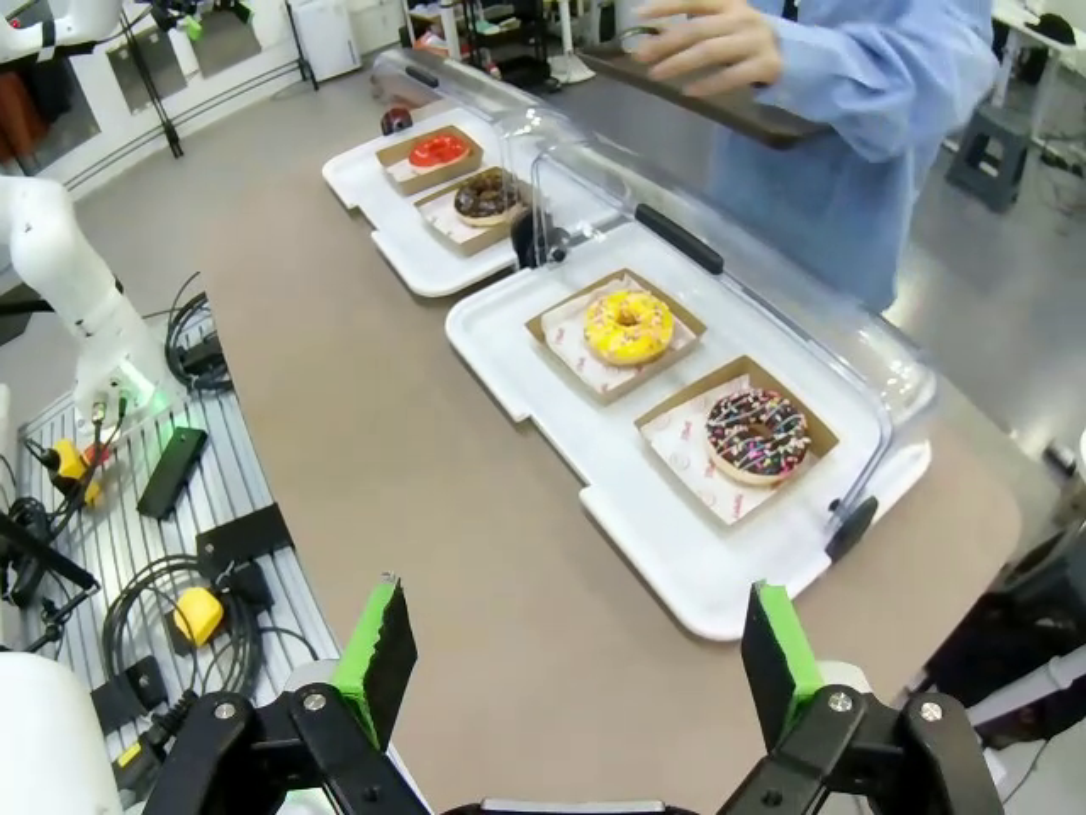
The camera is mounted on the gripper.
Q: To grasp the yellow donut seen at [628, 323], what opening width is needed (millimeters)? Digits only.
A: 89
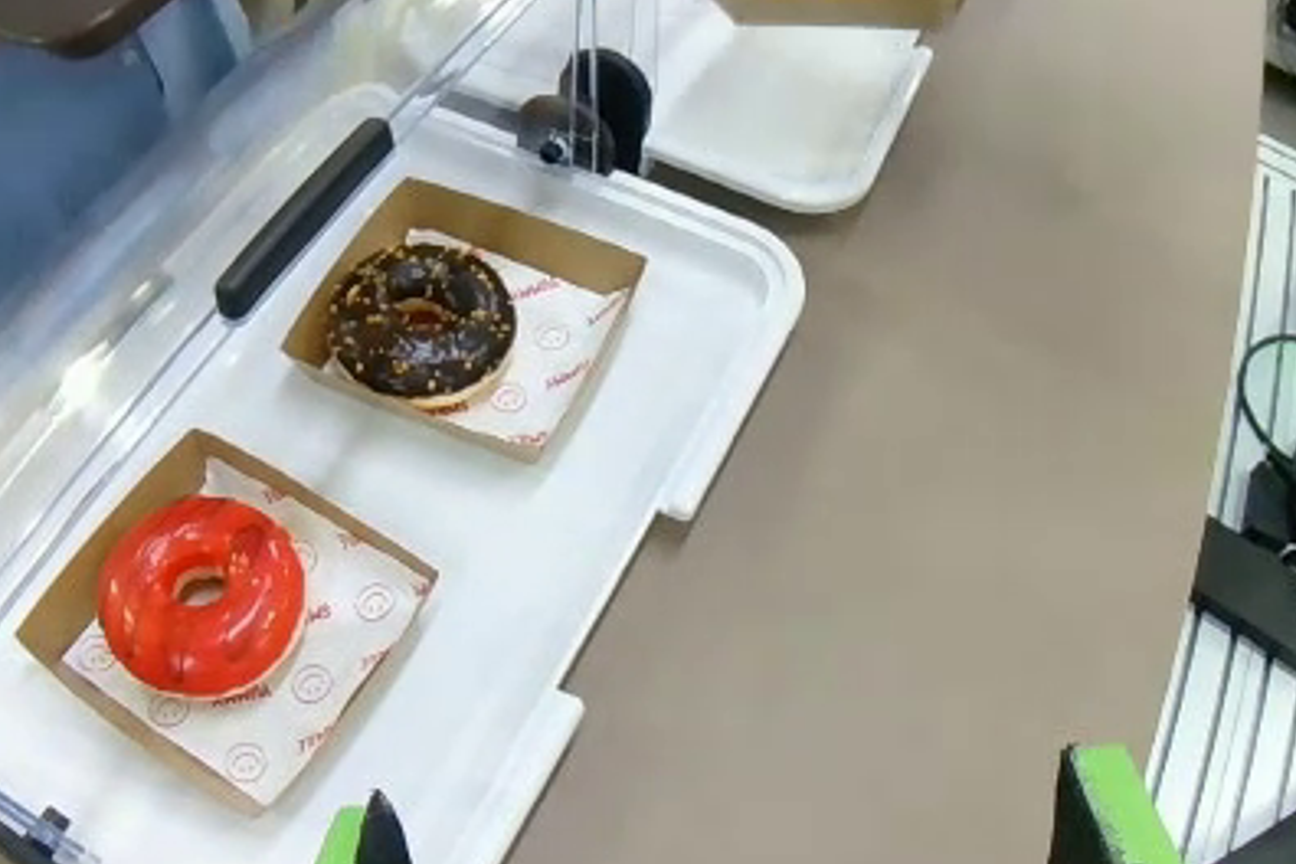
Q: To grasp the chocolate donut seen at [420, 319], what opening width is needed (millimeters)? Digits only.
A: 92
